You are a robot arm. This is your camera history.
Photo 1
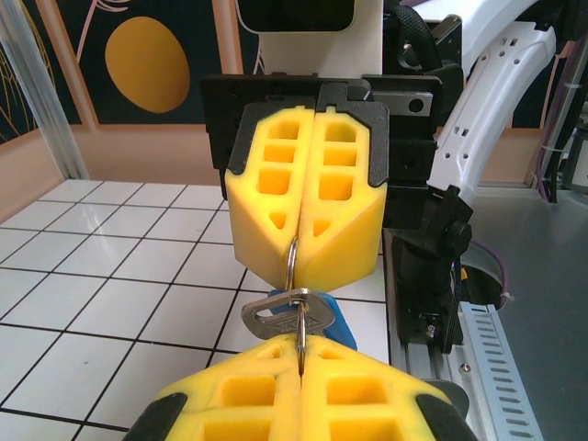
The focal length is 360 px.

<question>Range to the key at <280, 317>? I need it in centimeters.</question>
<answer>about 10.7 centimeters</answer>
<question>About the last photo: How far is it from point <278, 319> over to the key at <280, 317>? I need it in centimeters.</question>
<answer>about 0.2 centimeters</answer>
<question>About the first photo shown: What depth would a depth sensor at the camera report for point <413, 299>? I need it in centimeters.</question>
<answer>about 45.4 centimeters</answer>
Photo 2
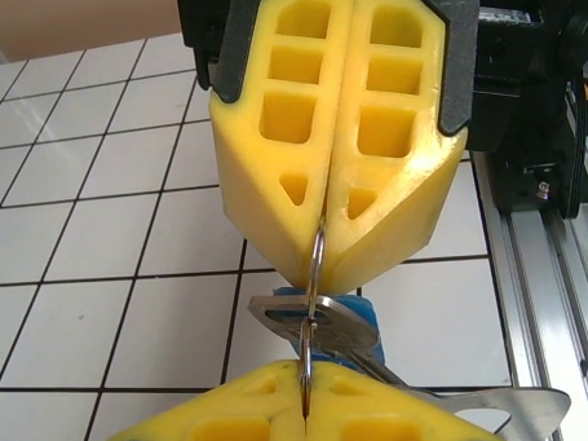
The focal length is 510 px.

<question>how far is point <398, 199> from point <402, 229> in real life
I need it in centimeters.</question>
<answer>about 1.1 centimeters</answer>
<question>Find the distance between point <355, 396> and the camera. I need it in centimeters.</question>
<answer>about 7.8 centimeters</answer>
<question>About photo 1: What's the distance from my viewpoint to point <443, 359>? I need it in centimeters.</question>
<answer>about 39.5 centimeters</answer>
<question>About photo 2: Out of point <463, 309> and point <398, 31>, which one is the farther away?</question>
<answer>point <463, 309></answer>
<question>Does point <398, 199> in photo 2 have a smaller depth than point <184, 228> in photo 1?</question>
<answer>yes</answer>
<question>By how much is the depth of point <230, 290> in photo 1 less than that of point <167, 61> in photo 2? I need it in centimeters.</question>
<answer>15.8 centimeters</answer>
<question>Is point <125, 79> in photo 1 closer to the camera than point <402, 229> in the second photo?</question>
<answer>no</answer>
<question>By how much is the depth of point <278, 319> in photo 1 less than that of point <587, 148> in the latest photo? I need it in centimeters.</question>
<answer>31.5 centimeters</answer>
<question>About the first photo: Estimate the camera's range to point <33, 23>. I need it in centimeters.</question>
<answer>about 70.8 centimeters</answer>
